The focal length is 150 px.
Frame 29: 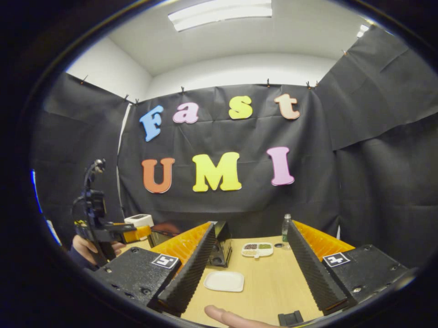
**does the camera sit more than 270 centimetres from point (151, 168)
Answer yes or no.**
no

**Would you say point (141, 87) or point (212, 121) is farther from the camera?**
point (141, 87)

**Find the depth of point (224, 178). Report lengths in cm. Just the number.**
101.5

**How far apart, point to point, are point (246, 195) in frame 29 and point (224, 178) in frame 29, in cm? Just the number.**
21.1

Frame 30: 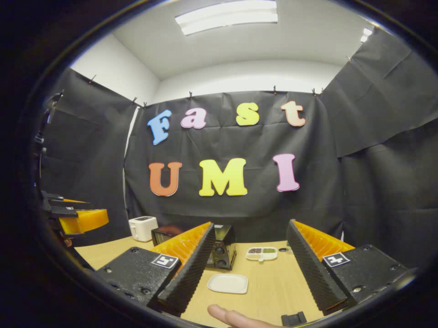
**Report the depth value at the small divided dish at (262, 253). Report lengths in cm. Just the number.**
59.9

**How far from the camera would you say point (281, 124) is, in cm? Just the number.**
105.0

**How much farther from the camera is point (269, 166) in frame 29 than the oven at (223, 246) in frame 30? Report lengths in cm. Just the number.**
48.7

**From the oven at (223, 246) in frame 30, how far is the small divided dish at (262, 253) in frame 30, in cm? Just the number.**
29.6

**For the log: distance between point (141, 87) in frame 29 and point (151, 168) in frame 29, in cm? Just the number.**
160.9

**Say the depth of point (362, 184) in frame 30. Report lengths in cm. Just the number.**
56.0

